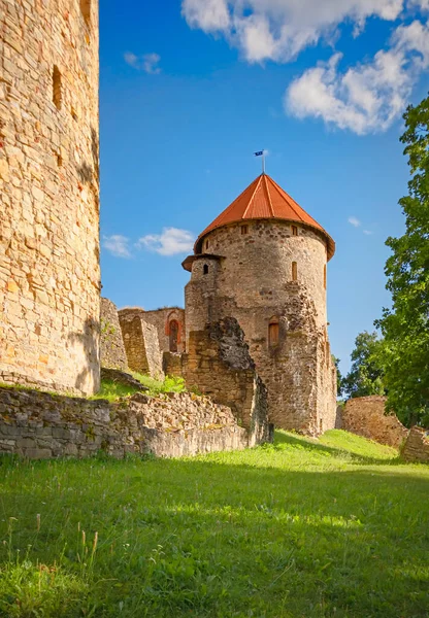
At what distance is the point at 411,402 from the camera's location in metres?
15.0

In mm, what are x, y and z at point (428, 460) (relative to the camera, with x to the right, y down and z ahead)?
(6156, 4376, 15469)

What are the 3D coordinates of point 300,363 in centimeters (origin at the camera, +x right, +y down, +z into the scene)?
(413, 259, 2577)

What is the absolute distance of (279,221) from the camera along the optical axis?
27.3 m

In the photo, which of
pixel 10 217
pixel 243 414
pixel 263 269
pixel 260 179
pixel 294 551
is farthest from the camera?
pixel 260 179

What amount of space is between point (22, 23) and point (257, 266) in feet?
61.7

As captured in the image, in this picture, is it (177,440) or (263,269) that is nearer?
(177,440)

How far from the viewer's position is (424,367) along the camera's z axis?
14680mm

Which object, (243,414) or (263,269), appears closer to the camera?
(243,414)

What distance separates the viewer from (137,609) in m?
2.91

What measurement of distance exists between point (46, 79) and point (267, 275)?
18.1 m

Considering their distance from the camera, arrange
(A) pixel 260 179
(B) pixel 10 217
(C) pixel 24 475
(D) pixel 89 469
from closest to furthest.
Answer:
(C) pixel 24 475
(D) pixel 89 469
(B) pixel 10 217
(A) pixel 260 179

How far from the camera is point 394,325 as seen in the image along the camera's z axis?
590 inches

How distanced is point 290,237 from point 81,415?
21.2m

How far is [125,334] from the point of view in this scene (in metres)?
22.2

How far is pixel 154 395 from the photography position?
11.5 metres

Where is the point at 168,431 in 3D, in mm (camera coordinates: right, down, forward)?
(-859, 2287, 10062)

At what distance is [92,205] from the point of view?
12047mm

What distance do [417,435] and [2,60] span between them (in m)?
14.3

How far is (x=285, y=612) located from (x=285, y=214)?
83.9ft

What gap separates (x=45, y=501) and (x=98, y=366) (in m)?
7.44

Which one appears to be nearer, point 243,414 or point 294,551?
point 294,551

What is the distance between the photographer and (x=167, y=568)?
3400 millimetres
